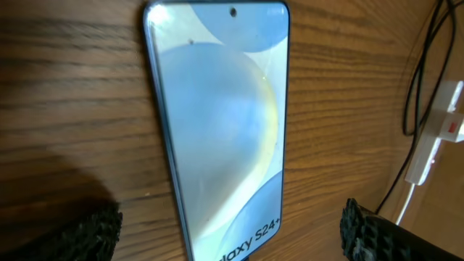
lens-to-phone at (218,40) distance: 9.9 centimetres
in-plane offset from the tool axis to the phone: 0.5 centimetres left; 6.3 centimetres up
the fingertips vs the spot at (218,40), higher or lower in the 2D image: lower
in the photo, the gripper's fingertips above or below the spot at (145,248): above
